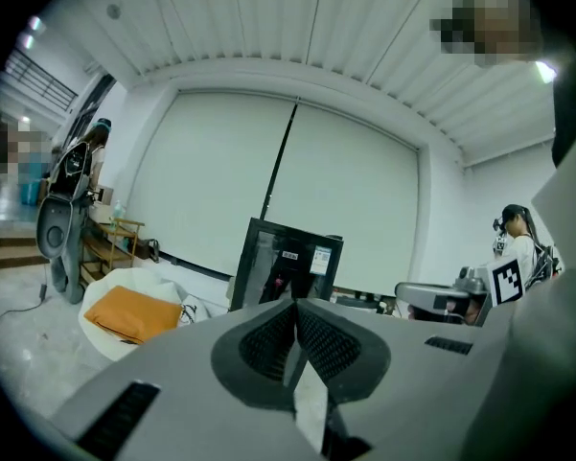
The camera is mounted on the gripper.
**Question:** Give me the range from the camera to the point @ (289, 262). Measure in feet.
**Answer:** 1.8 feet

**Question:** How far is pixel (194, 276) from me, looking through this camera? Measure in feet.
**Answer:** 4.3 feet

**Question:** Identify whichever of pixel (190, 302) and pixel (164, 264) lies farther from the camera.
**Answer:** pixel (164, 264)

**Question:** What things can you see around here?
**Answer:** I can see a grey surface, gripper jaws, a black-framed box, an orange cushion on a white seat, large pale blinds, a wooden chair or stand, and a few people.

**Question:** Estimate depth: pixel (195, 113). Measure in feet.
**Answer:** 4.3 feet

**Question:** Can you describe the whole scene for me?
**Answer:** This is a wide, fisheye view of a white room with a ridged ceiling and big pale blinds across the back. Dark gripper jaws reach over a grey surface in front, with a black-framed box standing beyond them. People wearing gear stand at the left and right, and a white seat with a cushion is on the floor to the left.

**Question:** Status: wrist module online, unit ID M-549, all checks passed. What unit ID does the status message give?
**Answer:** M-549

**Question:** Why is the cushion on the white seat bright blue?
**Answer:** It isn't blue; it's orange.

